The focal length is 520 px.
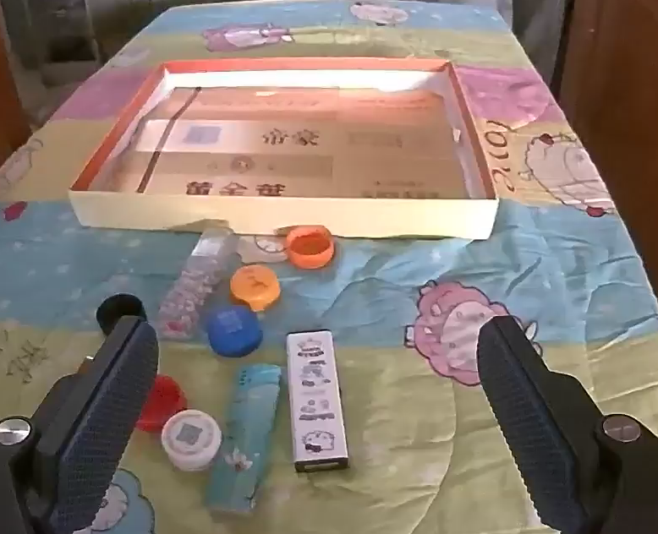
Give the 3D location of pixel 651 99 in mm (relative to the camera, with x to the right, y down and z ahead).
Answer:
(535, -255, 708)

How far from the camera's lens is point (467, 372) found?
0.895ft

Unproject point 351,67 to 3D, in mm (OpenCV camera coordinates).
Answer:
(23, -196, 487)

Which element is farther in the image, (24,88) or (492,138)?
(24,88)

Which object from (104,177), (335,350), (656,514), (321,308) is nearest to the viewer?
(656,514)

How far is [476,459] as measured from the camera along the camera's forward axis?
23.6 centimetres

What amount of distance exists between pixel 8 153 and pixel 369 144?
0.348m

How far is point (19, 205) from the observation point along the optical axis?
0.377 metres

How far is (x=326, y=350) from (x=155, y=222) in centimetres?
16.0

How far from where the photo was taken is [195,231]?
0.355 metres

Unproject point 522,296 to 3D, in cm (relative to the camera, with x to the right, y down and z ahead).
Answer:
(11.9, 2.1, 30.7)

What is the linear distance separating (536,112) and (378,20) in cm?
30.2

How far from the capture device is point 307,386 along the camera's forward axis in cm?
25.9

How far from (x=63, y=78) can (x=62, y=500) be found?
2398 millimetres

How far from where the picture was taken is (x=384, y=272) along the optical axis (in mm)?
324

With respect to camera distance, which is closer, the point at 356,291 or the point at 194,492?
the point at 194,492

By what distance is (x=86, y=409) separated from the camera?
0.082m

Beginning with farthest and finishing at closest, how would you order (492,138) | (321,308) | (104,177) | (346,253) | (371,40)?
(371,40) > (492,138) > (104,177) > (346,253) > (321,308)

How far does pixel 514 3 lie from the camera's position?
5.192ft

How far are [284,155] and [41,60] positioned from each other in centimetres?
216.5

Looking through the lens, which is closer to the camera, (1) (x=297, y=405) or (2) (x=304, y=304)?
(1) (x=297, y=405)

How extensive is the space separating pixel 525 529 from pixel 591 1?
1131 millimetres

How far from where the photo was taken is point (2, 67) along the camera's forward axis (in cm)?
40.5
